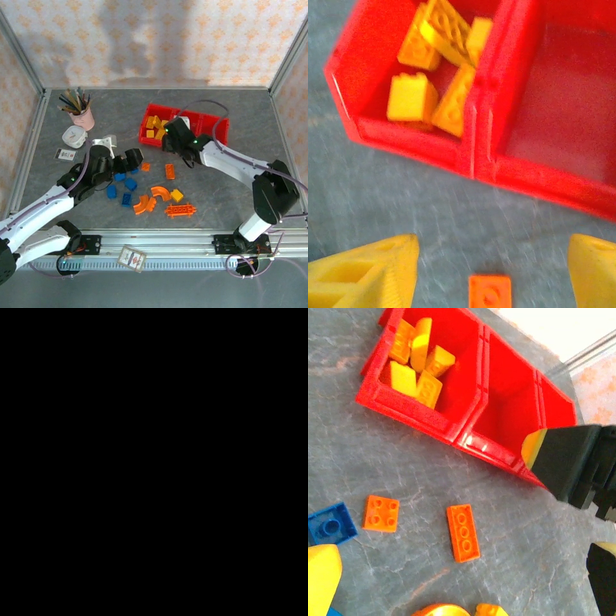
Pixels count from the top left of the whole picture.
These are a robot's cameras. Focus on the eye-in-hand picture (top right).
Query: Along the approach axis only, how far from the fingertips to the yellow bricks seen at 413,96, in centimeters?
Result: 14.5 cm.
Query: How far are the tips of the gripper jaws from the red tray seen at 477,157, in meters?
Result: 0.091 m.
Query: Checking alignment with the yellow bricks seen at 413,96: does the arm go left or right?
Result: Left.
